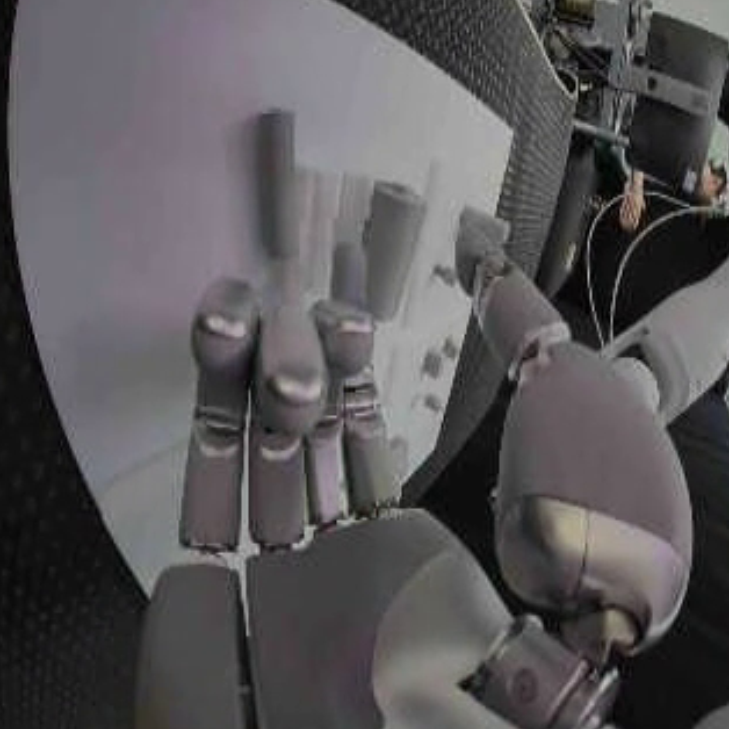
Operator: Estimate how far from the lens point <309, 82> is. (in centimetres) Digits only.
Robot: 11.8
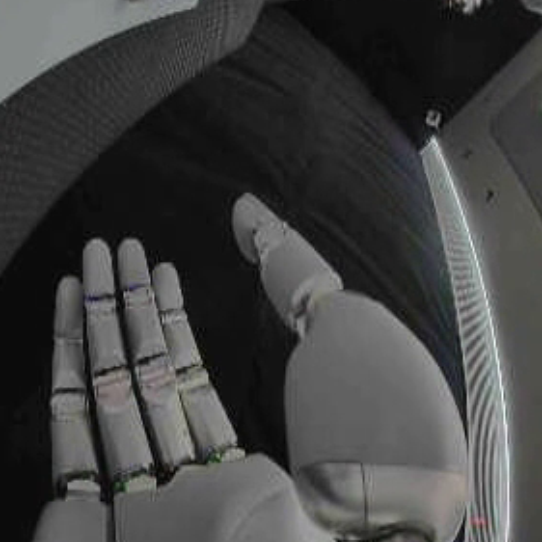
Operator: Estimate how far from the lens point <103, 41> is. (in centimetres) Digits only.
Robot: 17.0
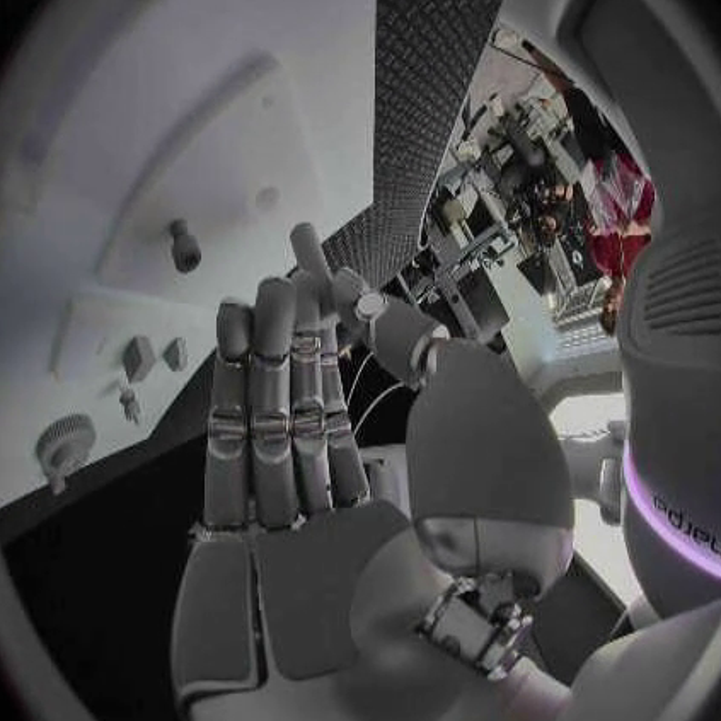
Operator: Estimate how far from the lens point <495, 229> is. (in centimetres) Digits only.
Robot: 104.3
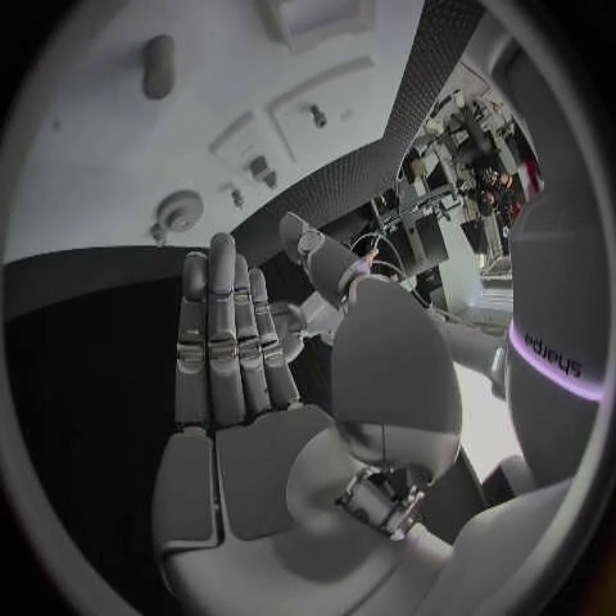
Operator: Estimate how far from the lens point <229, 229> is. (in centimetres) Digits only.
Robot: 31.8
